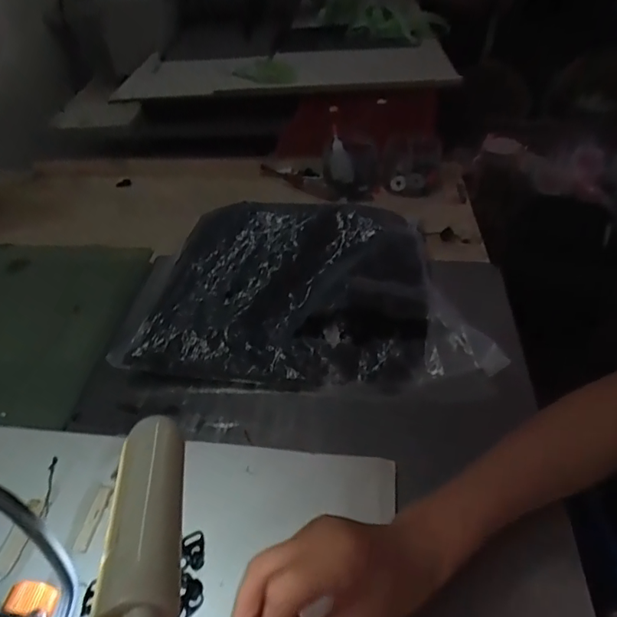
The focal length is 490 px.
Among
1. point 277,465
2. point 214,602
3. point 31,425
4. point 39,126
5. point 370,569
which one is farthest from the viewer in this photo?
point 39,126

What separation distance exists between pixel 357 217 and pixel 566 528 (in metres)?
0.358

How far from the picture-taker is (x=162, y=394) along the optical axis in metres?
0.445

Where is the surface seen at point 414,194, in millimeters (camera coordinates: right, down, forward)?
(152, -164, 698)

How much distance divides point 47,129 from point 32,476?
1.088 metres

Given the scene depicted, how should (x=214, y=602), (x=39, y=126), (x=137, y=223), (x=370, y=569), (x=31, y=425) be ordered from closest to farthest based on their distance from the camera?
(x=370, y=569) < (x=214, y=602) < (x=31, y=425) < (x=137, y=223) < (x=39, y=126)

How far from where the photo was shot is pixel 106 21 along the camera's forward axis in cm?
119.8

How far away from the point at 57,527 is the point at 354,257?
0.350 metres

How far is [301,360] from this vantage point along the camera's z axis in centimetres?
43.5

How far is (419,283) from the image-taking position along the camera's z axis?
486 millimetres

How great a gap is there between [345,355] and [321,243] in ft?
0.463

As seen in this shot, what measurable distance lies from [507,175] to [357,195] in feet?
1.146

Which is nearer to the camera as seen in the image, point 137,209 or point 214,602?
point 214,602

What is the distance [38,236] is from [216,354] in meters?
0.379

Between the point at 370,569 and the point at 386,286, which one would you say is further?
the point at 386,286

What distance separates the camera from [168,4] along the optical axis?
3.929 ft

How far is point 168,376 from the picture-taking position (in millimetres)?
452

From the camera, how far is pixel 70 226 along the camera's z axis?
65.8 centimetres

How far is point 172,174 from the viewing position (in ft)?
2.363

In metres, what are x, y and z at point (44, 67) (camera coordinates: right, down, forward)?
(-0.624, -0.570, 1.155)

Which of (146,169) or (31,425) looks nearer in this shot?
(31,425)

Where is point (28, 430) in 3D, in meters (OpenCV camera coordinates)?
(-0.244, 0.106, 0.425)

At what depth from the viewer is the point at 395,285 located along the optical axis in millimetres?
471
